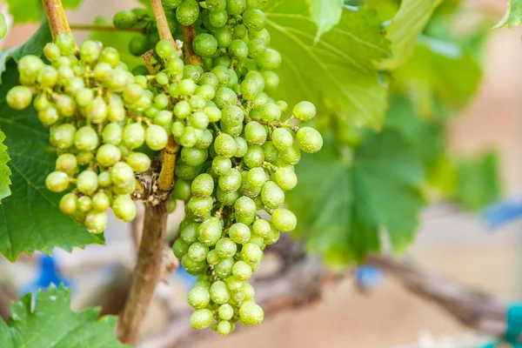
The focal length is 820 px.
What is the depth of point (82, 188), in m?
0.377
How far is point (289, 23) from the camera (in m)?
0.520
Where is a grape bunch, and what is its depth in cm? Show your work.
Pixel: (91, 126)
Endpoints: (62, 34), (121, 218)
Size in the image = sqrt((121 - 62)^2 + (218 - 34)^2) = 193 px
Real size ≈ 9.0 cm
Distance = focal length * real size / size in the image = 820 * 9.0 / 193 = 38.2 cm
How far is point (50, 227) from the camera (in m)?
0.487
